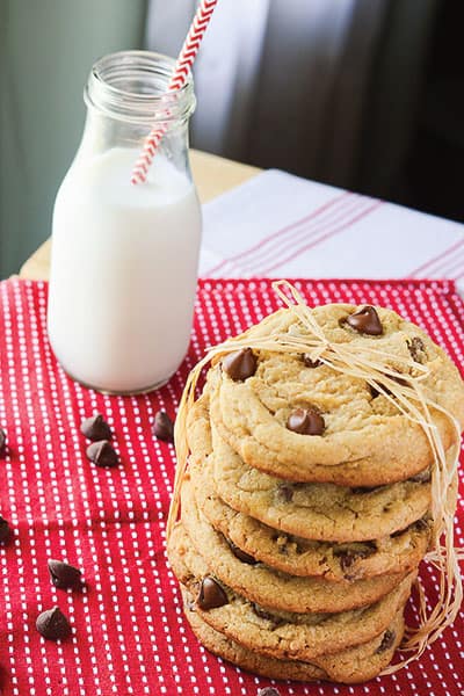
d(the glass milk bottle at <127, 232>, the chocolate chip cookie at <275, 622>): 7 inches
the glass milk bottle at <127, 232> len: 5 inches
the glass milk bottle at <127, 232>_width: 2 inches
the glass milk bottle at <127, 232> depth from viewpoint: 27 inches
